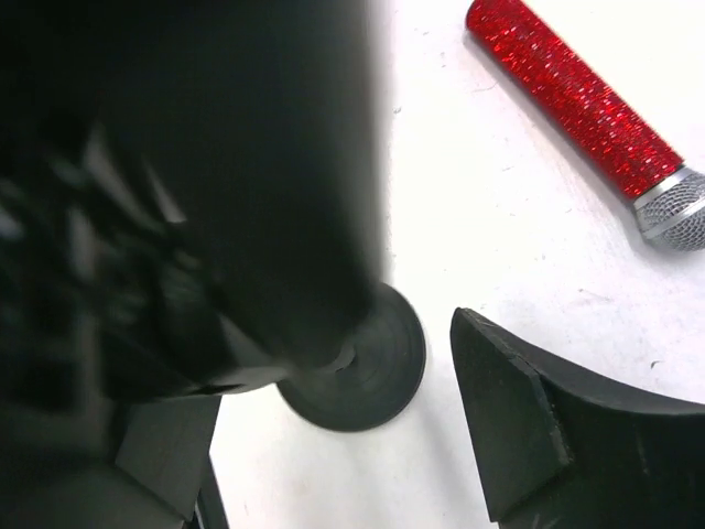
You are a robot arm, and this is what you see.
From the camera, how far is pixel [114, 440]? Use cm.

7.4cm

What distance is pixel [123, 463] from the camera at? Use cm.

7.7cm

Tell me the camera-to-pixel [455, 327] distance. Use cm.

14.3cm

